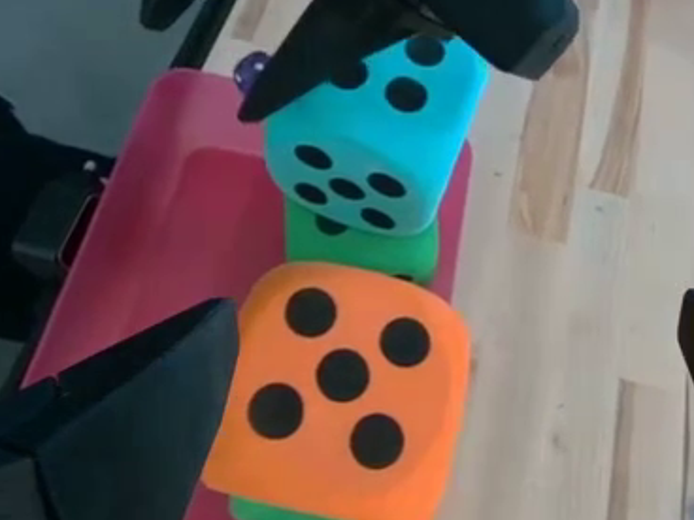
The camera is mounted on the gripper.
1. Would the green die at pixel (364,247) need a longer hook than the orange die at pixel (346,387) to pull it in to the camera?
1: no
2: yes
2
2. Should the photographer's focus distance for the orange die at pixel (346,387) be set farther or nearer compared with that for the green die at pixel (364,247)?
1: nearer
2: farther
1
